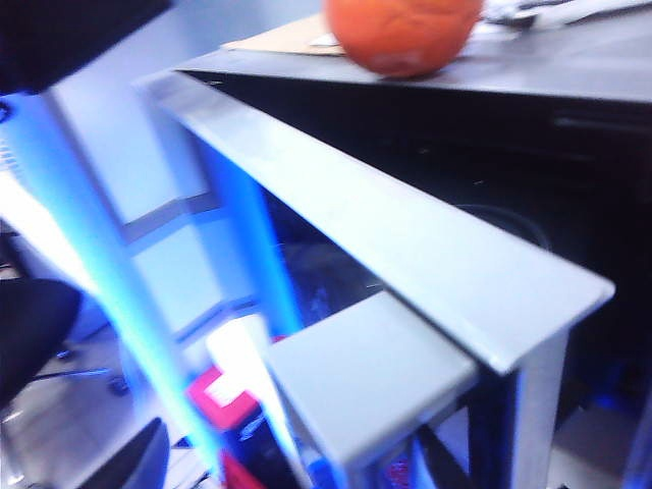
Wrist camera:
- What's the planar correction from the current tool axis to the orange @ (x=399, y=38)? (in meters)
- right 0.035 meters / up 0.053 meters
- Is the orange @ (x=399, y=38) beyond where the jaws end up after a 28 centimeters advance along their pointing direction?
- no
